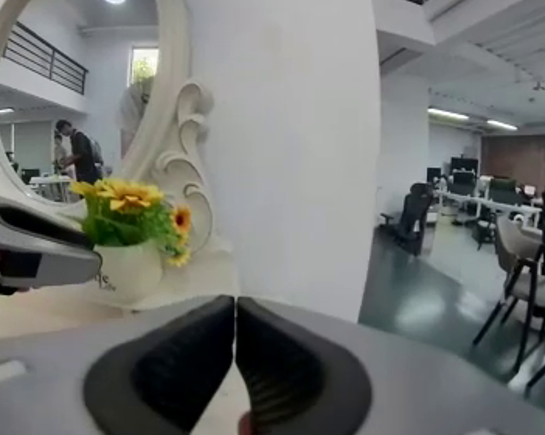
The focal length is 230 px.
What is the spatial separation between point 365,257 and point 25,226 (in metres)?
0.582

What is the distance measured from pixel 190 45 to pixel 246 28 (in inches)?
4.48

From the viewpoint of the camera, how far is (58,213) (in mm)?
337

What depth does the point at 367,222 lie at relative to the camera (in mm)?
512

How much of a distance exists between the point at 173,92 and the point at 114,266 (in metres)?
0.286

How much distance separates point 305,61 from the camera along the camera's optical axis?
0.397 meters

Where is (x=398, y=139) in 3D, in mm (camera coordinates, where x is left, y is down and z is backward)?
(-2054, -1196, -3479)

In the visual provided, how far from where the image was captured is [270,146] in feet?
1.360

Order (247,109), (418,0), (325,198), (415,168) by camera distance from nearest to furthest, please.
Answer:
(247,109) → (325,198) → (418,0) → (415,168)

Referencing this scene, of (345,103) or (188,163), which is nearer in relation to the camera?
(188,163)

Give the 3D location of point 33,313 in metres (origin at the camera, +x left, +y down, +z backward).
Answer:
(0.425, 0.198, -0.292)

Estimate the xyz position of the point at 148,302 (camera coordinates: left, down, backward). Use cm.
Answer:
(16.3, 11.9, -28.5)

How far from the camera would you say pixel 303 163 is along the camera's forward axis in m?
0.441

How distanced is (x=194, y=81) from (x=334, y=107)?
0.274 meters

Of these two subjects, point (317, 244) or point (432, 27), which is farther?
point (432, 27)

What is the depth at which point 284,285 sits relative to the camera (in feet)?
1.613

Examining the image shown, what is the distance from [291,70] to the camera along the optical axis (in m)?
0.393

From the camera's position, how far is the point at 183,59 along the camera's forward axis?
32.1 cm

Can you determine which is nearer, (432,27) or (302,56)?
(302,56)

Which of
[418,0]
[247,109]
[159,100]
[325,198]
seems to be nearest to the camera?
[159,100]

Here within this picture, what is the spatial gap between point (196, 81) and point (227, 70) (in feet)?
0.219

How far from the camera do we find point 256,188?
0.425 metres

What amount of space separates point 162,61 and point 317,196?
38.2cm
